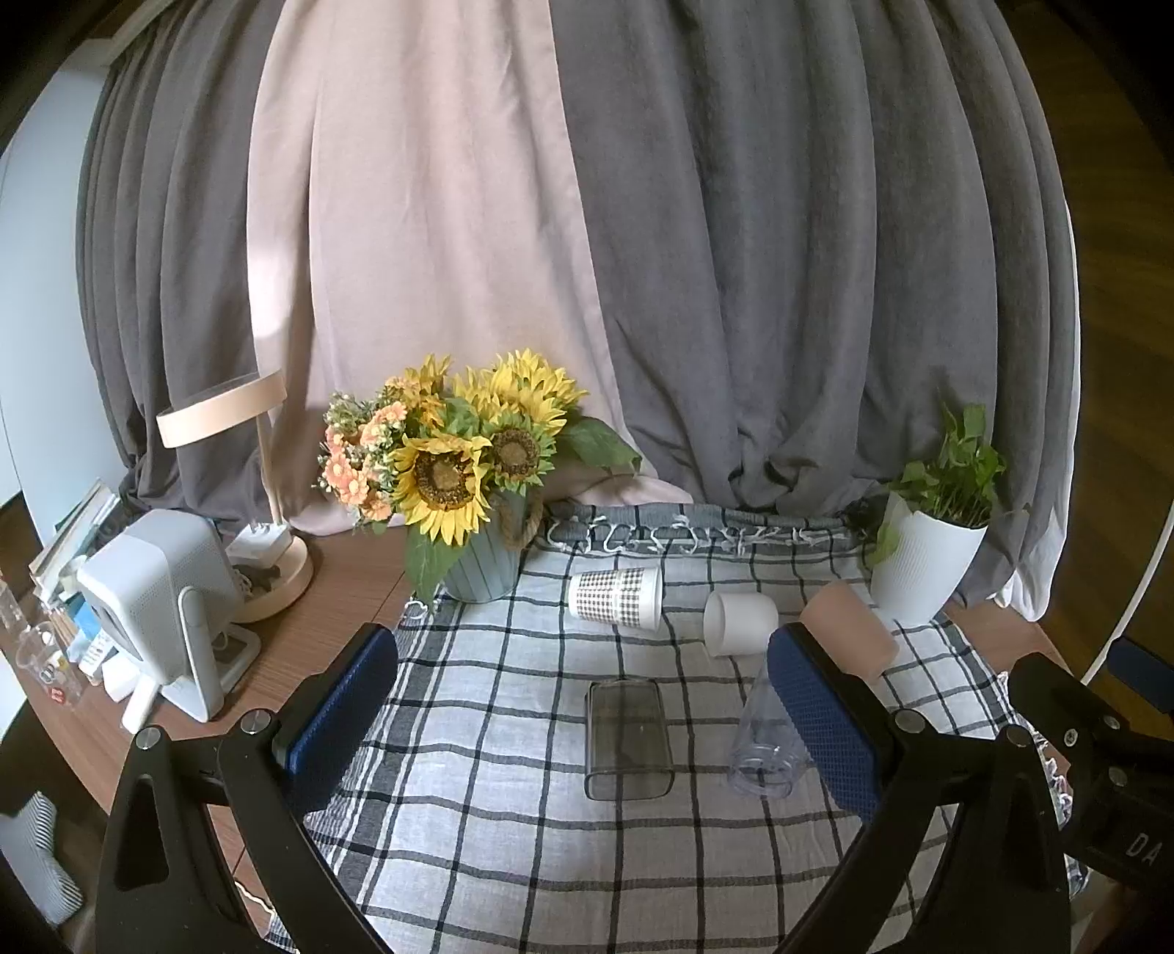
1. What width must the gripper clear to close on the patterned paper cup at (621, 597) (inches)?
2.4
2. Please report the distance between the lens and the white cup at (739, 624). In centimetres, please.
43.2
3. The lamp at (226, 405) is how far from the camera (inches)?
14.9
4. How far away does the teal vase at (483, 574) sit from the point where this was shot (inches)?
20.3
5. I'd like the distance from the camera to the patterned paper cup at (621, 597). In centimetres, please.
47.9
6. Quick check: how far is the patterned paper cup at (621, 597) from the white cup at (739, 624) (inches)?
5.1
